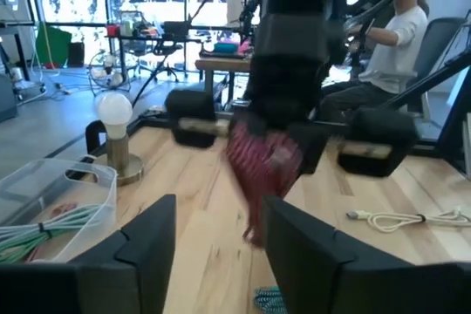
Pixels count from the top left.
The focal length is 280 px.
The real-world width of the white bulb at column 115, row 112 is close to 55 millimeters.
